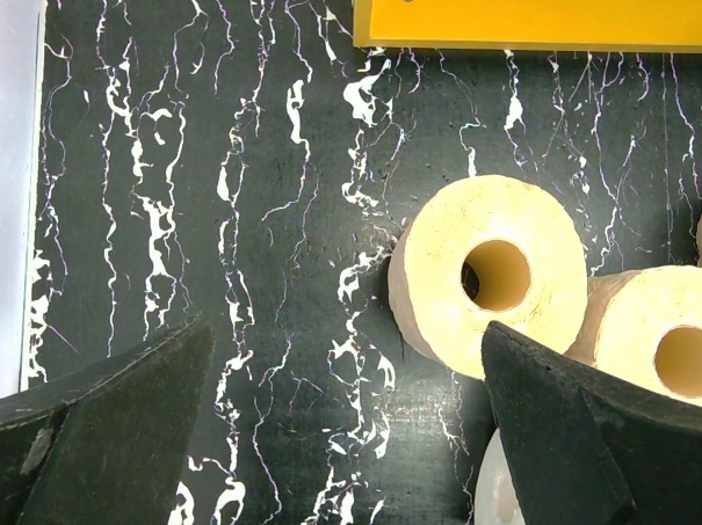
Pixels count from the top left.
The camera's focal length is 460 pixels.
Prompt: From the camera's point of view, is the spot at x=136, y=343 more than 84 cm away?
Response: nope

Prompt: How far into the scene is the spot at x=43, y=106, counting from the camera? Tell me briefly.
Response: Roughly 36 cm.

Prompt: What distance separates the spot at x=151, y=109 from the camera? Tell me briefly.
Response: Close to 36 cm.

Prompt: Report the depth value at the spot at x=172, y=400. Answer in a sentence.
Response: The camera is 12 cm from the spot at x=172, y=400.

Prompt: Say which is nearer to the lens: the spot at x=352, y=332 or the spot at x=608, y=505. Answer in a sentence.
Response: The spot at x=608, y=505 is nearer the lens.

